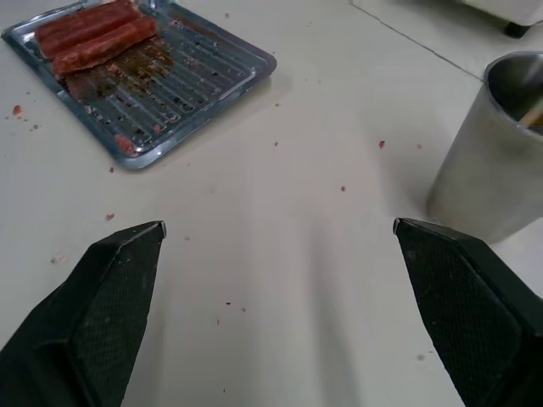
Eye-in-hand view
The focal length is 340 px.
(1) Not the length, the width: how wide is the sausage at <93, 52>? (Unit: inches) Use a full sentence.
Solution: To fit around the sausage at <93, 52>, the fingers should spread 0.7 inches.
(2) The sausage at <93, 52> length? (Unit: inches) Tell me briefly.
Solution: Lengthwise, the sausage at <93, 52> comes in at around 3.8 inches.
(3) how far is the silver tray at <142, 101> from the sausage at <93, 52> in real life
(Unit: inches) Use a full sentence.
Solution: Measured point to point, the sausage at <93, 52> and the silver tray at <142, 101> are 2.8 inches apart.
